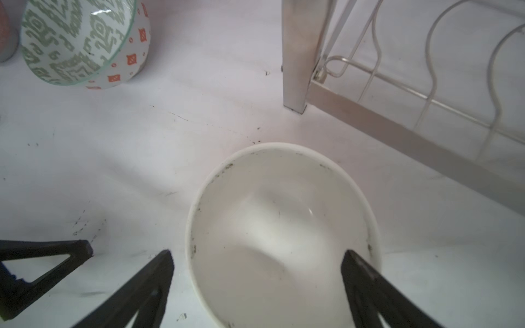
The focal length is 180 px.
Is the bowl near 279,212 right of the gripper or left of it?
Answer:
right
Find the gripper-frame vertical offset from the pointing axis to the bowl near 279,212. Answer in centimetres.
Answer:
3.1 cm down
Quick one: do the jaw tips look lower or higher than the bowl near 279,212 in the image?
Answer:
lower
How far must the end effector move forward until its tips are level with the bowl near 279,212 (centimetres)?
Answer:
6.5 cm
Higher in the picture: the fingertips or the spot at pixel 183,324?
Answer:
the fingertips
